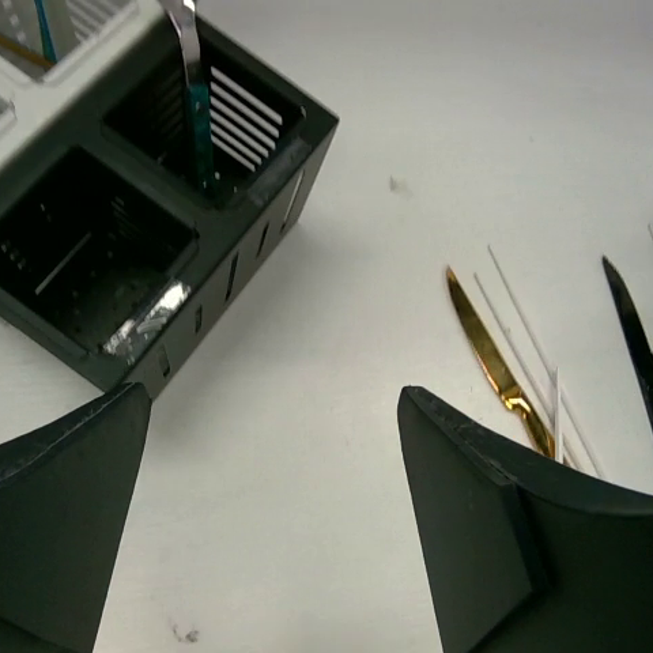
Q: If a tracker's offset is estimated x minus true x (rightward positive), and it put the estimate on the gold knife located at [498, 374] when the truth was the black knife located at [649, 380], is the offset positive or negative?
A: Negative.
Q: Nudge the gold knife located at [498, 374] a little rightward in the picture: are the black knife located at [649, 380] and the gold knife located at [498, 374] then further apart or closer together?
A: Closer together.
